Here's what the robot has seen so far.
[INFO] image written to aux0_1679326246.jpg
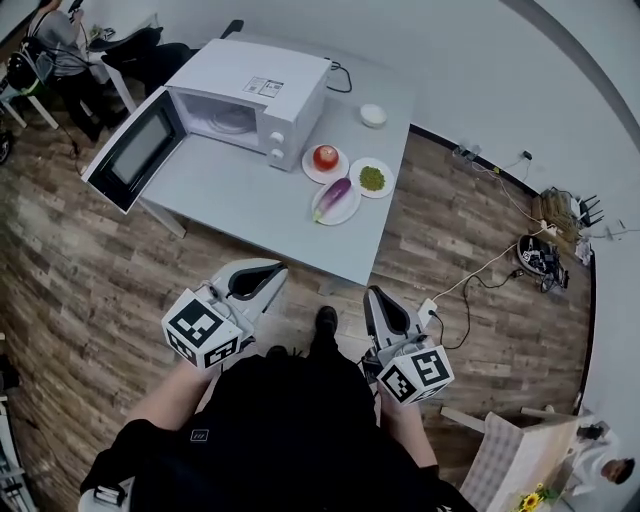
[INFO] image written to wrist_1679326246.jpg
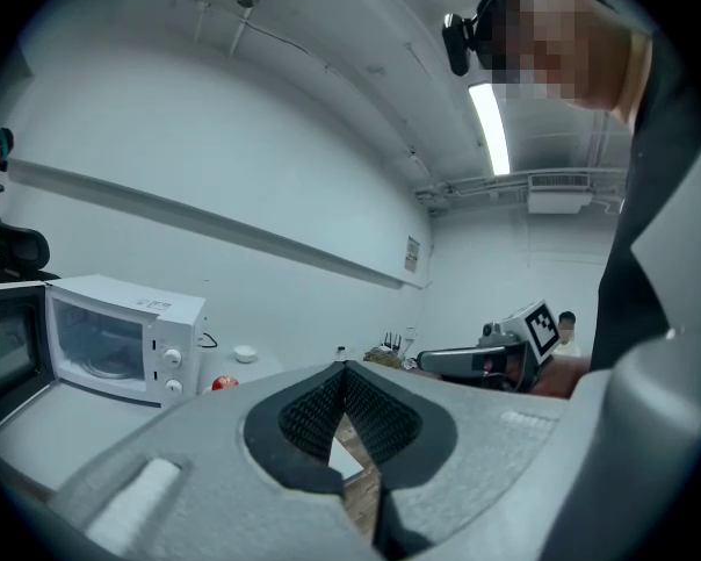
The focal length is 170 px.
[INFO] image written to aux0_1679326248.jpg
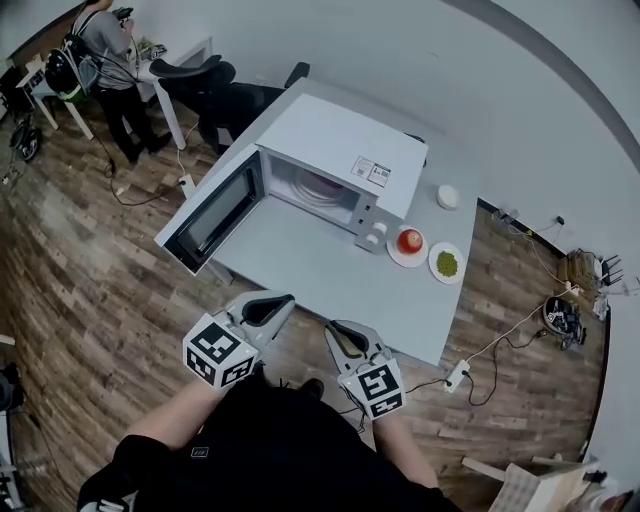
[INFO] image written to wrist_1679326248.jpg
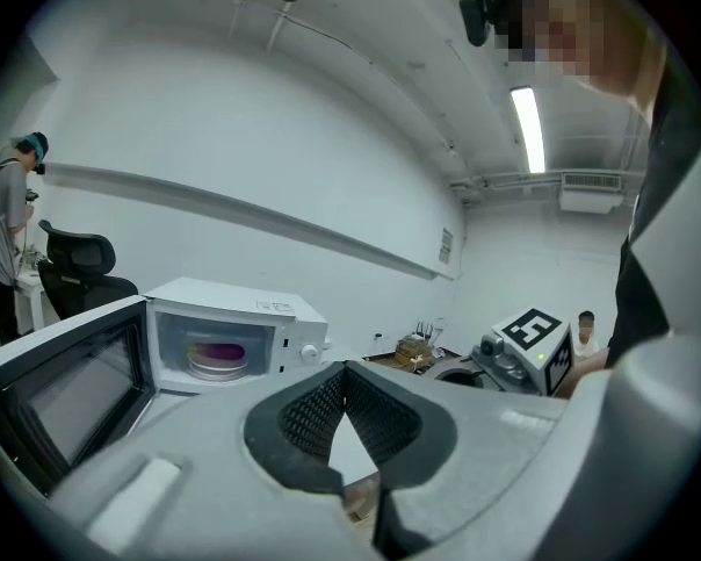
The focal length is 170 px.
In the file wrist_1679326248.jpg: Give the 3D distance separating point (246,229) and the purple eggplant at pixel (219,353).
113 cm
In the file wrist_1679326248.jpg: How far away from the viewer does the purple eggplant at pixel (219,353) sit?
42 cm
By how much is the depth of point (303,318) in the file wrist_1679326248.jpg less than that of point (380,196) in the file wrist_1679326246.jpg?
179 cm
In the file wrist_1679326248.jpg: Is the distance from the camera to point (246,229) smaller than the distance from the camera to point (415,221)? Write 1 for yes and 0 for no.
1
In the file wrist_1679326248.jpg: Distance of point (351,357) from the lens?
80 cm
